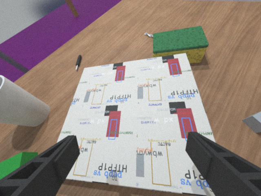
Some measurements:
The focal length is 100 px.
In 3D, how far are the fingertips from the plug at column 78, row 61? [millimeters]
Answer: 287
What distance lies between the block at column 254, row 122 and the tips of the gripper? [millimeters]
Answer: 159
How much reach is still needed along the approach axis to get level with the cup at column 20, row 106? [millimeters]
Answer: 95
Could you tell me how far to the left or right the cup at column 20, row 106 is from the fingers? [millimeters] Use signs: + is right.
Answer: -189
